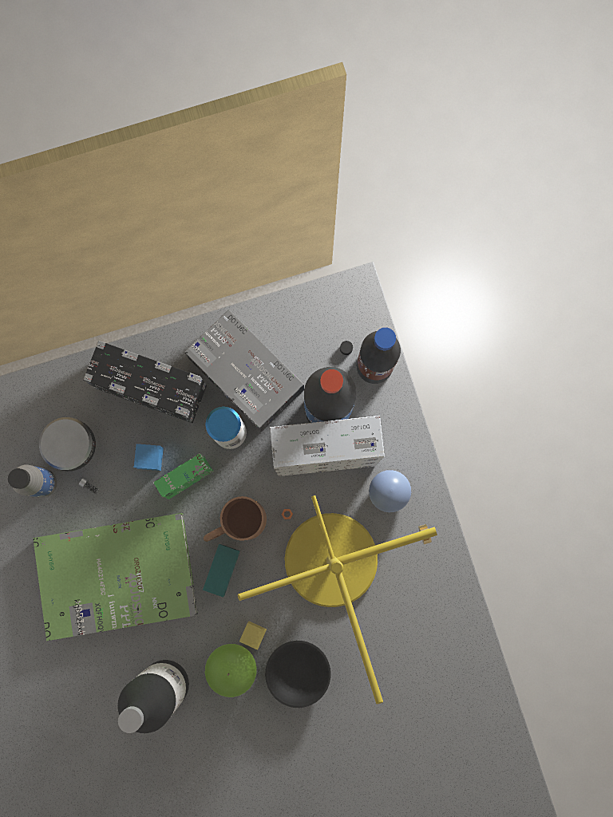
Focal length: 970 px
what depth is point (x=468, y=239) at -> approximately 2.38 m
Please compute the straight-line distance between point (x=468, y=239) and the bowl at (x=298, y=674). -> approximately 1.26 m
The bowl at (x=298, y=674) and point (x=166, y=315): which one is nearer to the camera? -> the bowl at (x=298, y=674)
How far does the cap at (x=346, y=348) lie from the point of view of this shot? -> approximately 1.58 m
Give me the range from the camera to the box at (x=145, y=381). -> approximately 1.50 m
